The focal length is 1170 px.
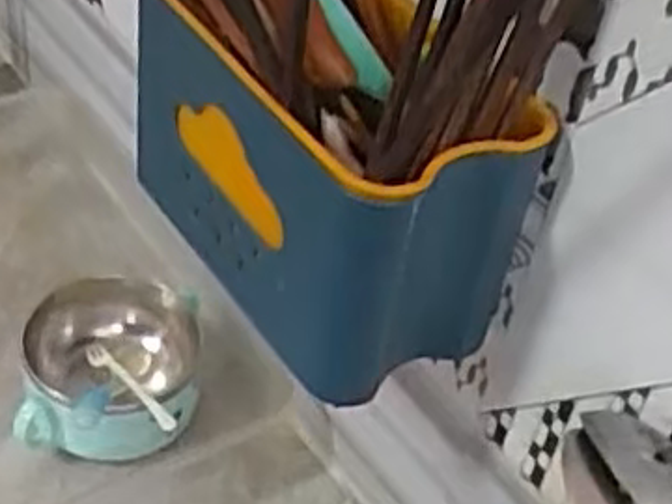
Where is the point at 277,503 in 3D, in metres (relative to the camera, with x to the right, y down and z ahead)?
(-0.036, 0.150, 0.705)

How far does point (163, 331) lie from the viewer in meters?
0.74

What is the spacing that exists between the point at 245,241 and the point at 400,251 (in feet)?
0.30

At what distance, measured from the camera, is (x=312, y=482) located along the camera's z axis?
719mm

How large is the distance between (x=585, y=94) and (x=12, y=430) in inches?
15.83

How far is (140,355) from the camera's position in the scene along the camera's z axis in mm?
758

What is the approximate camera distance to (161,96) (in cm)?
55.7

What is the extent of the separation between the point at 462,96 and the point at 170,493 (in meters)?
0.34

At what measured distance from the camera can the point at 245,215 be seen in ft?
1.69

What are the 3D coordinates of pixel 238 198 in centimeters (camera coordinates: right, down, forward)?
(-4.3, -2.3, 51.4)

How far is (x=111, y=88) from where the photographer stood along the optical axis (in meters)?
0.87

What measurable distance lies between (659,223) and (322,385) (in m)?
0.16

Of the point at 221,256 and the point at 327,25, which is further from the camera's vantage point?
the point at 221,256

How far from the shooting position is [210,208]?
1.753 feet

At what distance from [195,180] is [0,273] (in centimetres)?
34.8

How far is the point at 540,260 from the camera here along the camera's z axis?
1.679 ft

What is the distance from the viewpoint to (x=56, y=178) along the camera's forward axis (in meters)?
0.90

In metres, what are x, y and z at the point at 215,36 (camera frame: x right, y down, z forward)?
(-0.051, -0.092, 0.495)

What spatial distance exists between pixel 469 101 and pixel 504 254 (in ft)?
0.24
